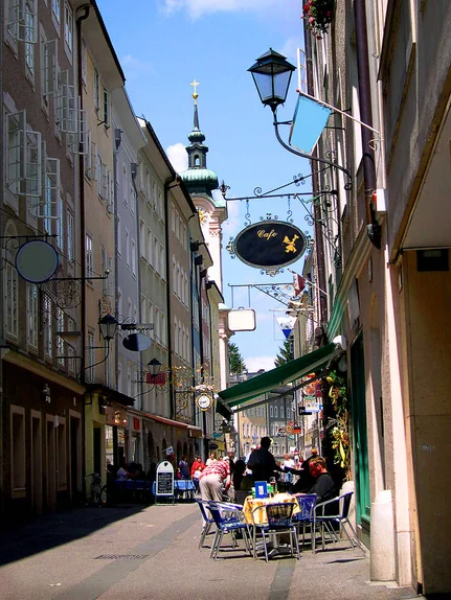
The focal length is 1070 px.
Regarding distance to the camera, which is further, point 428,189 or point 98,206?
point 98,206

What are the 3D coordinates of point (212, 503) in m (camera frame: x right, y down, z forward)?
(-0.18, 2.86, 14.97)

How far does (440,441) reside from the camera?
9.90 meters

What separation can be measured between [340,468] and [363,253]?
735 cm

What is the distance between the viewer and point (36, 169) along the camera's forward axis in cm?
2542

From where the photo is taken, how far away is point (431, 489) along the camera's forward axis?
9.83 meters

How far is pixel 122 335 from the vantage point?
132ft

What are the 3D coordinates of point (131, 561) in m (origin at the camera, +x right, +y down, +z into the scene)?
(-1.30, 3.62, 14.73)

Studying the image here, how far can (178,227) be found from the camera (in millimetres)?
60808

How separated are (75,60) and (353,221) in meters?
20.6

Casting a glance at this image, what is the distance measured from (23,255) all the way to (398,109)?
13.5 m

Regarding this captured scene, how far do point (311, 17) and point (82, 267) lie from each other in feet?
53.6

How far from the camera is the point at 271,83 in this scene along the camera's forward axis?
46.3 feet

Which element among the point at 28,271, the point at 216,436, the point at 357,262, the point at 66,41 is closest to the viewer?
the point at 357,262

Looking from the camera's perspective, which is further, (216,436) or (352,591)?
(216,436)

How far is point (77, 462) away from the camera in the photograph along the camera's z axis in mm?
31996

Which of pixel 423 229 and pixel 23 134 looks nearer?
pixel 423 229

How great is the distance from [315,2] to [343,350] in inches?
230

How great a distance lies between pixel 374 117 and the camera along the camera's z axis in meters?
11.7

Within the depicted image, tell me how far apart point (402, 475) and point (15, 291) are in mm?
14898

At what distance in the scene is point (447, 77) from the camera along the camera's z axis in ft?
19.7

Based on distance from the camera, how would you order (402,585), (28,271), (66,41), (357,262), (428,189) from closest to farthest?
(428,189) → (402,585) → (357,262) → (28,271) → (66,41)

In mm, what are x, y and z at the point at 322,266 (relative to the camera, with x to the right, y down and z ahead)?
(2667, -932, 29245)
